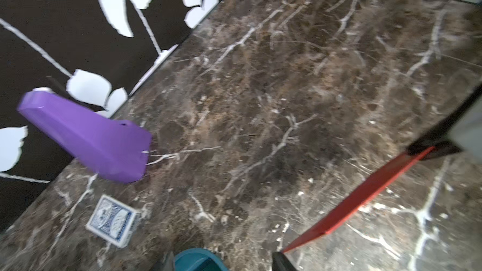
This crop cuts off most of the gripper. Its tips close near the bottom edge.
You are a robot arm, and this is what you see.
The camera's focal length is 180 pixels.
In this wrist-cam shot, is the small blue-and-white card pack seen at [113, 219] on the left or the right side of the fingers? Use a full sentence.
The small blue-and-white card pack seen at [113, 219] lies to the gripper's left.

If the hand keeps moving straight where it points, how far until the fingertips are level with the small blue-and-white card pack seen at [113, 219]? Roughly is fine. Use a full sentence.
In the pointing direction, the distance still to close between the jaws and the small blue-and-white card pack seen at [113, 219] is 8 in.

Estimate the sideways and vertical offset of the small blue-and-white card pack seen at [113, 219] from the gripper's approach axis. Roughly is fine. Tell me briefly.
Go 8 in to the left and 7 in down.

